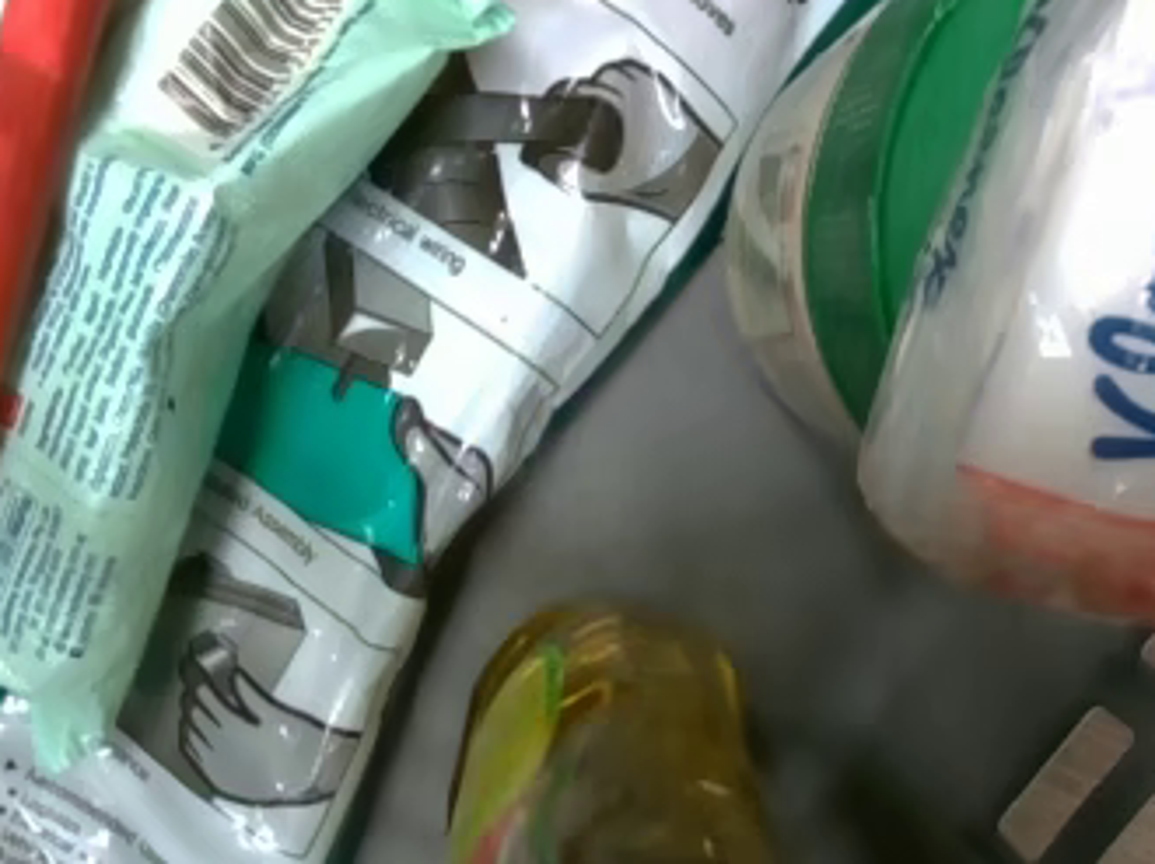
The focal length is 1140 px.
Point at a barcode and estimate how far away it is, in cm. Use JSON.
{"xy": [271, 26], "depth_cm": 13.7}
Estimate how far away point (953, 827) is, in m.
0.192
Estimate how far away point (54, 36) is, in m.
0.126
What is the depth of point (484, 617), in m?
0.188
